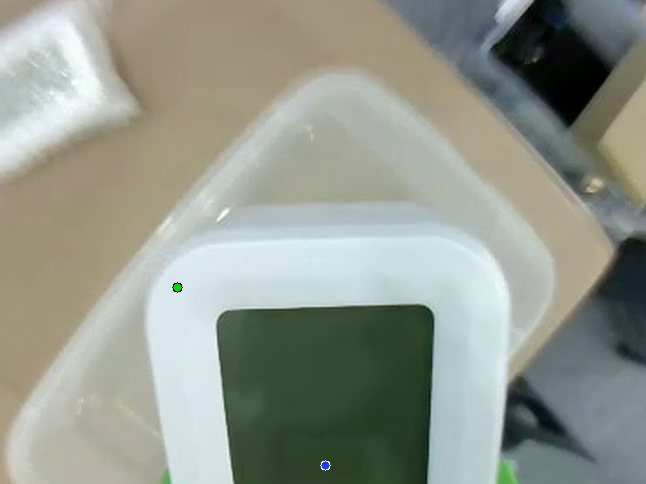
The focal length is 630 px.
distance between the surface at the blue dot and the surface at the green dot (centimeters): 4.1
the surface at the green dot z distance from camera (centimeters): 10.2
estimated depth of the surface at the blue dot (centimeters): 10.8
